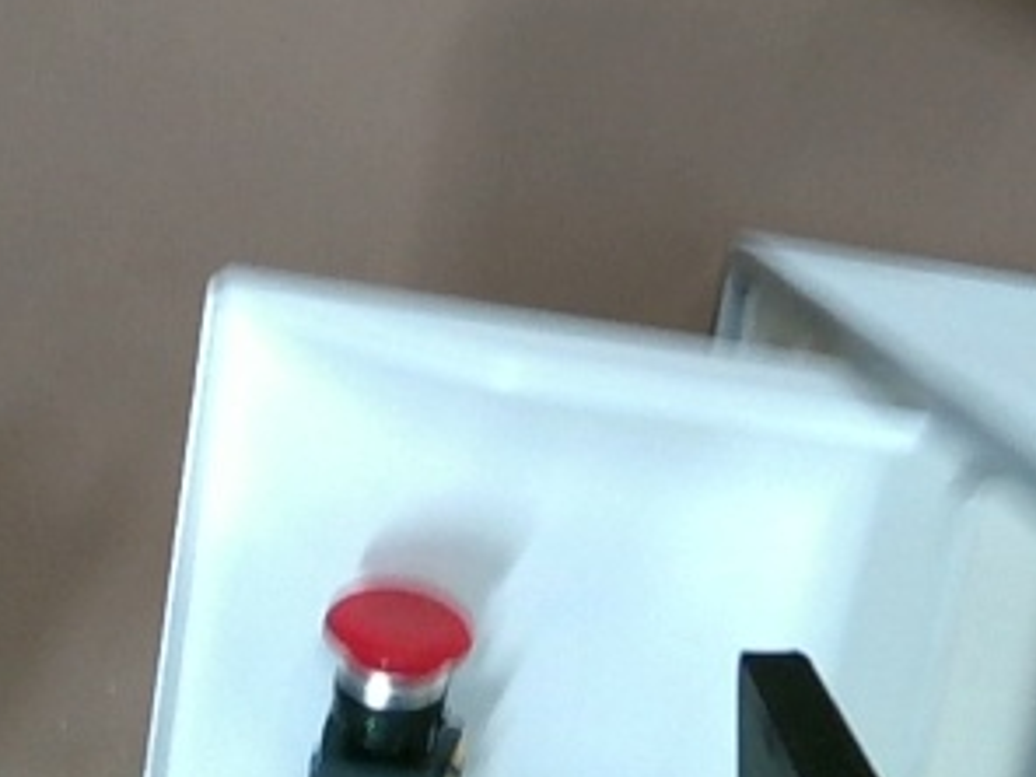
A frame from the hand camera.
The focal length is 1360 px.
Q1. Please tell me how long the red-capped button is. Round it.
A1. 4 cm

